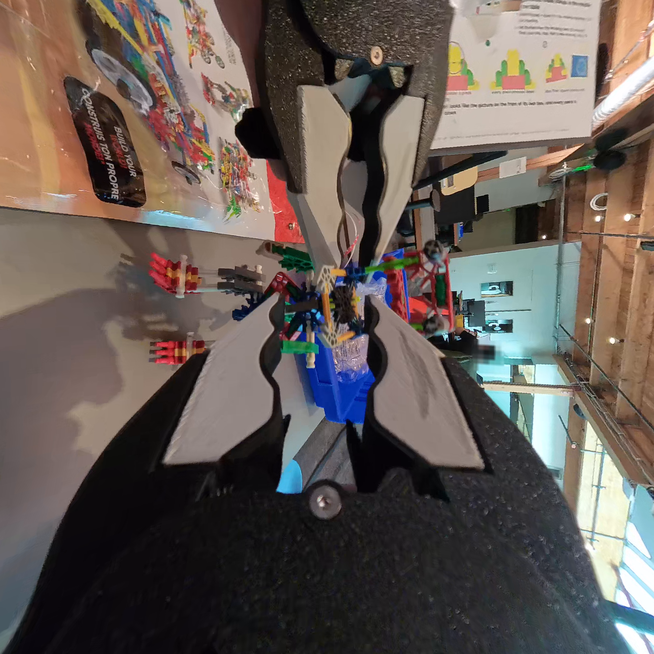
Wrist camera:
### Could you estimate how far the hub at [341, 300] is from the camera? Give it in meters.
About 0.155 m.

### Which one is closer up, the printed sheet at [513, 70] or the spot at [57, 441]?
The spot at [57, 441], I think.

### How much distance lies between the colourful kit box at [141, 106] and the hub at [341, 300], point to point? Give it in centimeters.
Best guess: 21.3 cm.

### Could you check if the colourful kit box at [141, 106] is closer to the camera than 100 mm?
no

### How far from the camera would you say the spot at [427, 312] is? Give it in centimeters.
Maybe 14.4 cm.

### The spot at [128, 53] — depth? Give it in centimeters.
It's roughly 19.5 cm from the lens.

